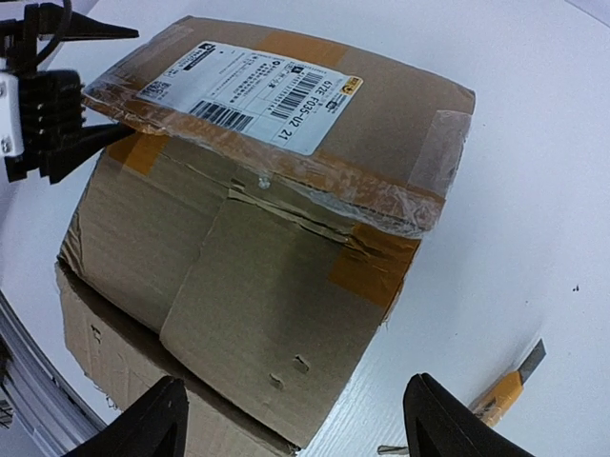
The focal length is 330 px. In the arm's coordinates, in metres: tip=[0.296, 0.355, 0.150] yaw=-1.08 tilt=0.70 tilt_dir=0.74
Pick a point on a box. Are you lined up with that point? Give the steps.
Box: pixel (360, 130)
Where the gripper would land if lowered vertically: (326, 353)
Offset right in the image ~ 0.025 m
Offset up in the image ~ 0.114 m
Image right, in the arm's axes = (cos(yaw), sin(yaw)) = (cos(-1.08), sin(-1.08)) = (0.471, -0.882)
Image up, in the arm's axes = (-sin(yaw), cos(yaw)) = (0.882, 0.471)
Move = offset right * image right + offset up * image up = 0.025 * (0.471, -0.882) + 0.114 * (0.882, 0.471) = (0.112, 0.032) m
Target = tip + move = (0.296, 0.355) + (0.112, 0.032) = (0.408, 0.387) m
Length of the move = sqrt(0.112**2 + 0.032**2) = 0.116 m
Lined up (within 0.02 m)? 0.116 >= 0.02, so no
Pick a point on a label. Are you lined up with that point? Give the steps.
Label: pixel (284, 102)
Where the gripper would land if lowered vertically: (326, 353)
Offset right in the image ~ -0.016 m
Offset up in the image ~ 0.136 m
Image right, in the arm's axes = (cos(yaw), sin(yaw)) = (cos(-1.08), sin(-1.08)) = (0.471, -0.882)
Image up, in the arm's axes = (-sin(yaw), cos(yaw)) = (0.882, 0.471)
Move = offset right * image right + offset up * image up = -0.016 * (0.471, -0.882) + 0.136 * (0.882, 0.471) = (0.112, 0.078) m
Target = tip + move = (0.296, 0.355) + (0.112, 0.078) = (0.408, 0.433) m
Length of the move = sqrt(0.112**2 + 0.078**2) = 0.136 m
Lined up (within 0.02 m)? 0.136 >= 0.02, so no
